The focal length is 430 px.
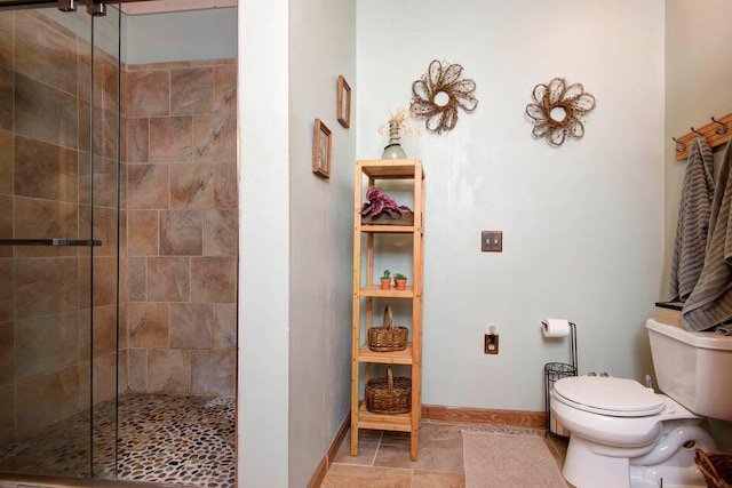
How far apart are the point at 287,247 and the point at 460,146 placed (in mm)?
1395

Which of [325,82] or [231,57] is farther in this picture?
[231,57]

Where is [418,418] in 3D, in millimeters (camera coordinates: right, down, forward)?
(250, 841, 2061)

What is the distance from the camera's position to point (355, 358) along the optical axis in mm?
2049

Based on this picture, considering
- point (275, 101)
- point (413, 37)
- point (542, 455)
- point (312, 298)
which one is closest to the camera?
point (275, 101)

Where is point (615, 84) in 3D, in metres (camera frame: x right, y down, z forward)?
(1.35, -0.87, 2.32)

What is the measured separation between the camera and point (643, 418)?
1687 mm

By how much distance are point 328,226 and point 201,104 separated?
1440 mm

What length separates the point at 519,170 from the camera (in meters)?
2.40

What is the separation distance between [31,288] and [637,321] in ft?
9.70

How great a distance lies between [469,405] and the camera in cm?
243

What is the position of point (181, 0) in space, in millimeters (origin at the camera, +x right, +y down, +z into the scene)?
(-1147, -1512, 2662)

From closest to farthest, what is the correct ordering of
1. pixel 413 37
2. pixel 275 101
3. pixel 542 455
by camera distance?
pixel 275 101 → pixel 542 455 → pixel 413 37

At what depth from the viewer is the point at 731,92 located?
70.1 inches

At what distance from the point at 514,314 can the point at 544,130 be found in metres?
1.04

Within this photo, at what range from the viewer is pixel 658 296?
7.52 feet

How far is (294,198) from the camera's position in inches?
59.5

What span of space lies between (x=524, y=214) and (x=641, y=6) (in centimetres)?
126

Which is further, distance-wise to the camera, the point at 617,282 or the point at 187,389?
the point at 187,389

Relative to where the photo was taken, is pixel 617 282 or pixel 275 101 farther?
pixel 617 282

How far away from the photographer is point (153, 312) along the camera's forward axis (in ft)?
9.24

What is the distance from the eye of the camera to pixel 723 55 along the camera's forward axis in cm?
184

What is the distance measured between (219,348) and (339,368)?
3.32 feet
